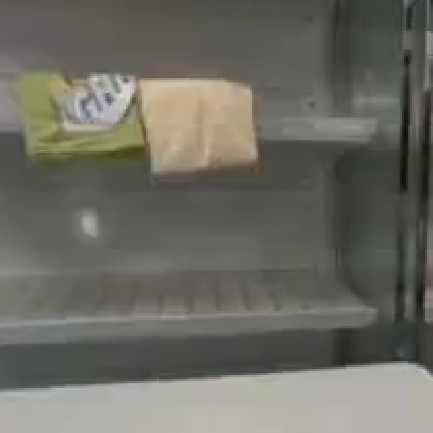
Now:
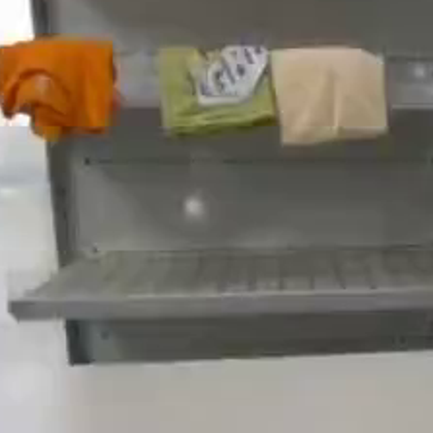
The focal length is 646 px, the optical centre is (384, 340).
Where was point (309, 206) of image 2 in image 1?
[189, 231]
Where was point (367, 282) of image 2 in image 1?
[245, 306]
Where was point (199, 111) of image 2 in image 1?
[64, 138]
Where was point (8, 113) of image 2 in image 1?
out of view
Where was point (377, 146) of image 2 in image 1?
[250, 175]
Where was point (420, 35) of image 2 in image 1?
[295, 67]
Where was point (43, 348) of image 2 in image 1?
out of view
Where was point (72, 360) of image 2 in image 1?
out of view
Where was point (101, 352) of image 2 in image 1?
out of view
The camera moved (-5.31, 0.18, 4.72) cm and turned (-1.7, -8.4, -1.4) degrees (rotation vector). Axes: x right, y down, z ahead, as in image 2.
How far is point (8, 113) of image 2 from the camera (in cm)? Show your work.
Match in image 1: out of view, so can't triangulate
Depth ≈ 104.2 cm
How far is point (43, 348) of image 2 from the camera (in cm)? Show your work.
Match in image 1: out of view, so can't triangulate
Depth ≈ 142.1 cm
